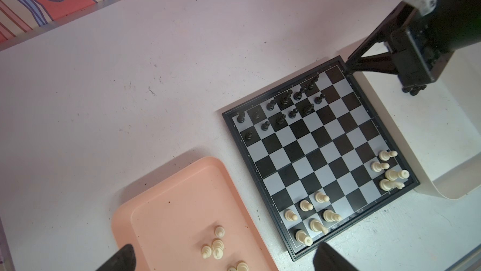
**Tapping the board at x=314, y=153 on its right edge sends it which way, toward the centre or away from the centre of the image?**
toward the centre

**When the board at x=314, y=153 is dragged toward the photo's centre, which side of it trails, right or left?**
right

